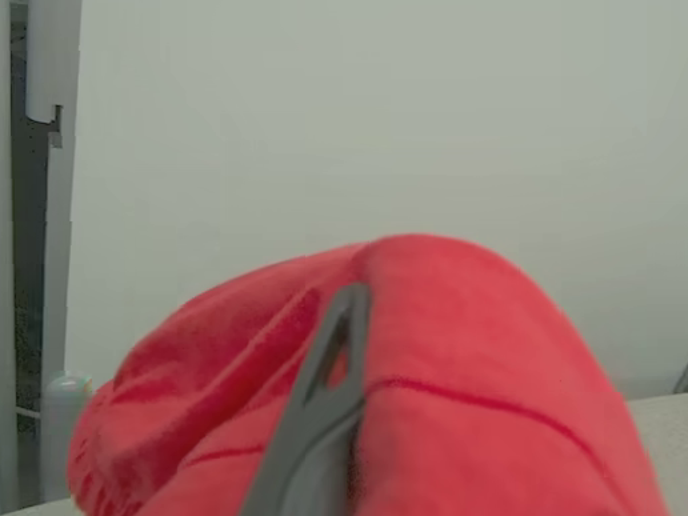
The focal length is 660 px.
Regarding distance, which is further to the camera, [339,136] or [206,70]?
[339,136]

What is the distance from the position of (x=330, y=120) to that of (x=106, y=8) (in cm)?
19.6

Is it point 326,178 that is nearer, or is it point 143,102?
point 143,102

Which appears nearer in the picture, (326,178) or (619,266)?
(326,178)

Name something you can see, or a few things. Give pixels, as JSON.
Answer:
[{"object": "plain red clothing", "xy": [471, 436]}]

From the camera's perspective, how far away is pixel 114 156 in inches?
20.43

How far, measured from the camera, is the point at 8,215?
512 mm

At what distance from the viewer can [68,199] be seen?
20.59 inches

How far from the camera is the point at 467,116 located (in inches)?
24.75

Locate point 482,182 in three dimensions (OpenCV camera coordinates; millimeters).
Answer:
(145, -80, 682)

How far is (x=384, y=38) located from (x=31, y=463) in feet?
1.696

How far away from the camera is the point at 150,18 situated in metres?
0.475

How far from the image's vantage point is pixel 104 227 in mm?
547

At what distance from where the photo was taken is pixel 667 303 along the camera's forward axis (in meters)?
0.963

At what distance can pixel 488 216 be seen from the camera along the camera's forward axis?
71.0 cm

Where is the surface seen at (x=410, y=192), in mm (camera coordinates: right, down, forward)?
(66, -65, 652)

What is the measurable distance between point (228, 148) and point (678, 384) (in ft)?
3.111

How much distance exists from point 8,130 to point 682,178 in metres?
0.752
